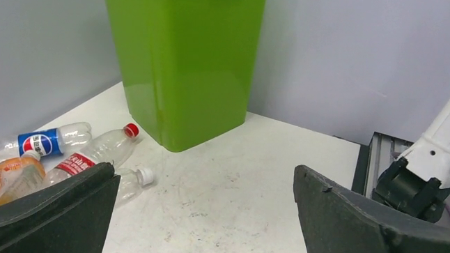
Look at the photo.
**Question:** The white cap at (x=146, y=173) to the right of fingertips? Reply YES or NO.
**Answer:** NO.

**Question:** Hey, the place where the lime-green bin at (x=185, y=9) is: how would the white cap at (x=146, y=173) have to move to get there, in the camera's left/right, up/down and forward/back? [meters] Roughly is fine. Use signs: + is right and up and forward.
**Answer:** 0.08, 0.27, -0.08

